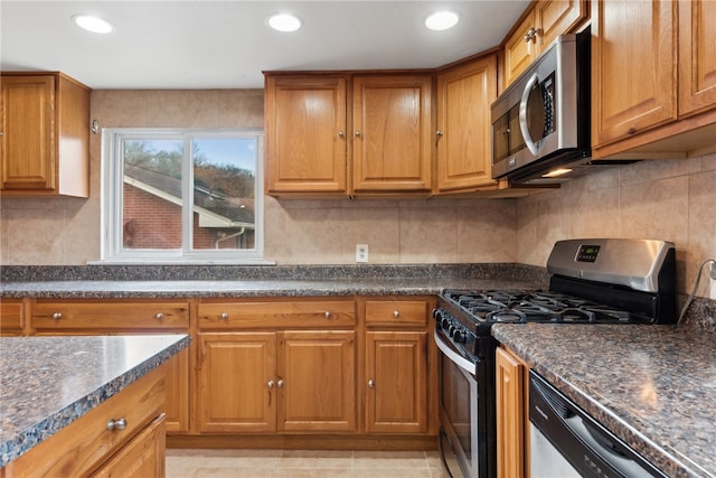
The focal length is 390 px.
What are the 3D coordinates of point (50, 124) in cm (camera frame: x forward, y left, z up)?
(234, 184, 68)

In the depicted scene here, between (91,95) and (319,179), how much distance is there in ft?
5.68

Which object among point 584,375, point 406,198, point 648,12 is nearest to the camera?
point 584,375

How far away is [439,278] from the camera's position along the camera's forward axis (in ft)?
8.30

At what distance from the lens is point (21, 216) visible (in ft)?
8.63

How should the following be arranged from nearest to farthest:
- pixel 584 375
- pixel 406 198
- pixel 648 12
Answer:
pixel 584 375 < pixel 648 12 < pixel 406 198

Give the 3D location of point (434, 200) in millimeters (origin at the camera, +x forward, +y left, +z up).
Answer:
(2582, -507, 251)

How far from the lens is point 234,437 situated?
211 centimetres

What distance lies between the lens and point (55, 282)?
245cm

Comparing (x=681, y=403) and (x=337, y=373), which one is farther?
(x=337, y=373)

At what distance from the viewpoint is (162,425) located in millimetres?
1021

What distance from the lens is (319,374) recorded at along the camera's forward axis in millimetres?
2035

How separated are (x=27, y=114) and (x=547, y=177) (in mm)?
2929

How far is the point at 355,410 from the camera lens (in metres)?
2.04

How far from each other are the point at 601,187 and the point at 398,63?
1226mm

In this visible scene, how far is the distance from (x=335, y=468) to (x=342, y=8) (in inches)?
84.9

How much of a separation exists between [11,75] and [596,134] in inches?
122

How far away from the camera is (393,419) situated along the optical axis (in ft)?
6.70

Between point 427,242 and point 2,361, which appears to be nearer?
point 2,361

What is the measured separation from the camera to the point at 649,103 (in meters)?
1.01

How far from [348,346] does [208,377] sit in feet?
2.44

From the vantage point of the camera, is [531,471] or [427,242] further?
[427,242]

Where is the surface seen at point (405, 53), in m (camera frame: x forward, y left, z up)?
(2.08, -0.25, 0.99)
